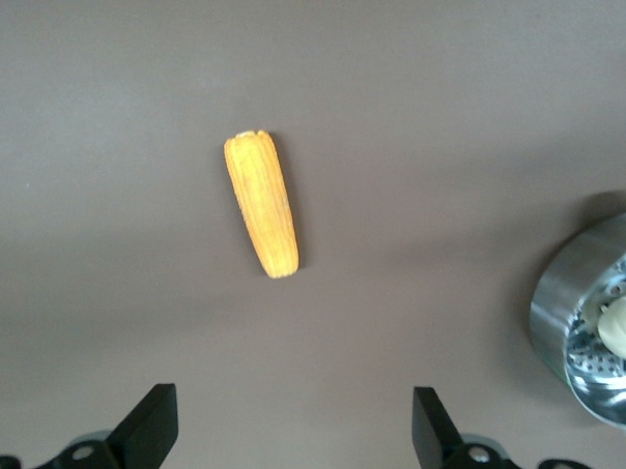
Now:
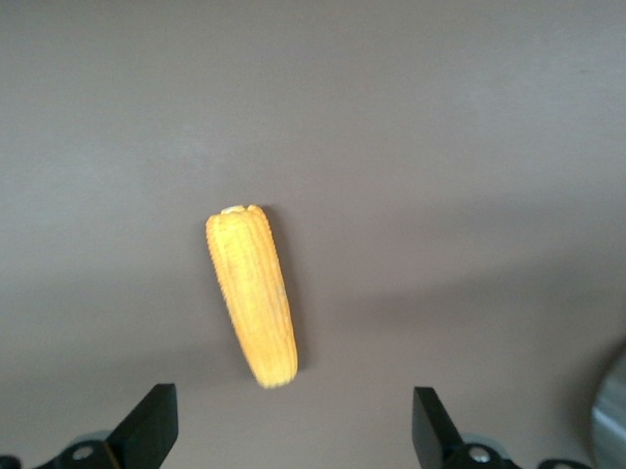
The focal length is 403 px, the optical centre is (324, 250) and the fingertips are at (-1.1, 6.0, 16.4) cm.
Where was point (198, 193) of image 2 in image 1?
[216, 121]
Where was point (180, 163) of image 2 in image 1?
[200, 95]
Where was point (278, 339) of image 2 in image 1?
[283, 239]
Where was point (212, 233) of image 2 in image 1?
[230, 153]
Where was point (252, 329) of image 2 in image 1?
[262, 231]
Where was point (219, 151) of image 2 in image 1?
[232, 85]
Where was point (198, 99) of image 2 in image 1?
[213, 39]
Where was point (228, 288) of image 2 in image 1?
[243, 198]
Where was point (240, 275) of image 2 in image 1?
[253, 187]
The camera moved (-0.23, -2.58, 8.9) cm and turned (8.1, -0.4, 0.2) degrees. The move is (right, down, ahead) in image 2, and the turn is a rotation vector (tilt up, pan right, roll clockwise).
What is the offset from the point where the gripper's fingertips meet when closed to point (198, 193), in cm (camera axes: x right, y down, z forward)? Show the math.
In image 1: (216, 121)
Lens distortion: small
Without the rotation = (216, 121) rotated by (-8.1, 0.4, -0.2) degrees = (222, 182)
Disparity in x = 222 - 198 = 24 px
Pixels from centre = 222 - 324 = -102 px
Depth = (focal length * move right - pixels from centre * move ahead) / disparity = (403 * (-0.23) - (-102) * 8.9) / 24 = (-92.69 - (-907.8)) / 24 = 815.11 / 24 = 34.0 cm
Right of the camera = (x - centre x) * depth / focal length = (198 - 324) * 34.0 / 403 = -10.6 cm
Down from the camera = (y - centre y) * depth / focal length = (193 - 250) * 34.0 / 403 = -4.8 cm
Offset = (right, down, depth) - fingertips = (-10.6, -4.8, 34.0) - (-1.1, 6.0, 16.4) = (-9.5, -10.8, 17.6) cm
Between the fingers? no
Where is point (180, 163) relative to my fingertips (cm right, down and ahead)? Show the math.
In image 1: (200, 95)
Lens distortion: small
Without the rotation = (200, 95) rotated by (-8.1, 0.4, -0.2) degrees = (208, 158)
Disparity in x = 208 - 180 = 28 px
Pixels from centre = 208 - 324 = -116 px
Depth = (focal length * move right - pixels from centre * move ahead) / disparity = (403 * (-0.23) - (-116) * 8.9) / 28 = (-92.69 - (-1032.4)) / 28 = 939.71 / 28 = 33.6 cm
Right of the camera = (x - centre x) * depth / focal length = (180 - 324) * 33.6 / 403 = -12.0 cm
Down from the camera = (y - centre y) * depth / focal length = (163 - 250) * 33.6 / 403 = -7.3 cm
Offset = (right, down, depth) - fingertips = (-12.0, -7.3, 33.6) - (-1.1, 6.0, 16.4) = (-10.9, -13.3, 17.2) cm
Between the fingers? no
